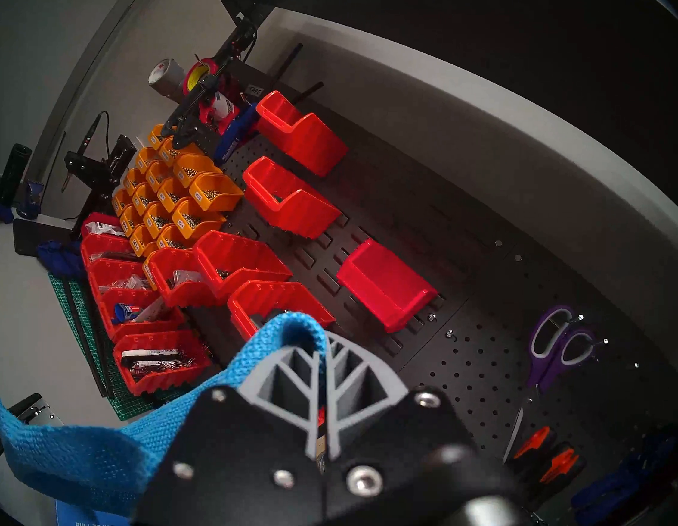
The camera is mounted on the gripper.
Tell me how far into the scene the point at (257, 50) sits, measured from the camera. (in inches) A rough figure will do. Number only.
35
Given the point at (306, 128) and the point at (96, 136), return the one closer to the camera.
point at (306, 128)
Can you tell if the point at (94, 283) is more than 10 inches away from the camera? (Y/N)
Y
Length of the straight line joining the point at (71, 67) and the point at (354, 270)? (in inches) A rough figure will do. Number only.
96
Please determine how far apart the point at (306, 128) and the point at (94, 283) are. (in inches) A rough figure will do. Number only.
23
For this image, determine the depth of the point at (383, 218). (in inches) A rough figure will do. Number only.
20
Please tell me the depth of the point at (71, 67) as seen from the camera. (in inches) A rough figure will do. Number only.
56
